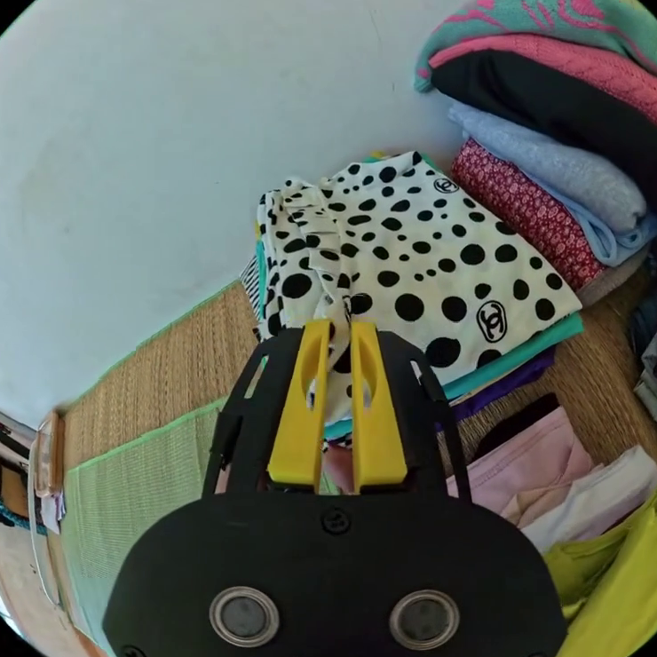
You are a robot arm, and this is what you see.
* **closer: the point at (525,167) or the point at (363,107):** the point at (525,167)
* **closer: the point at (249,222) or the point at (163,166):** the point at (163,166)
* **depth of the point at (244,130):** 40.5 cm
* **measured depth of the point at (150,506):** 42.7 cm
* **camera-to-point at (469,146) distance:** 41.9 cm
* **the point at (249,222) ↔ the point at (363,107) distance:** 38.6 cm
